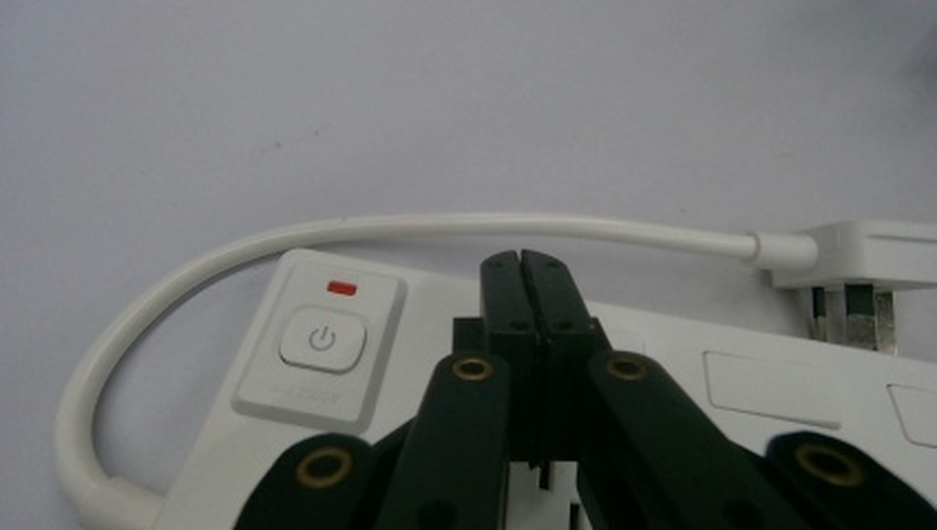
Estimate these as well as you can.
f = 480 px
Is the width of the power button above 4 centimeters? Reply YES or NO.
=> NO
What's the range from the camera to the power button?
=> 10.7 centimeters
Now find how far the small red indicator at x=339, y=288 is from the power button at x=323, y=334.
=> 1.2 centimeters
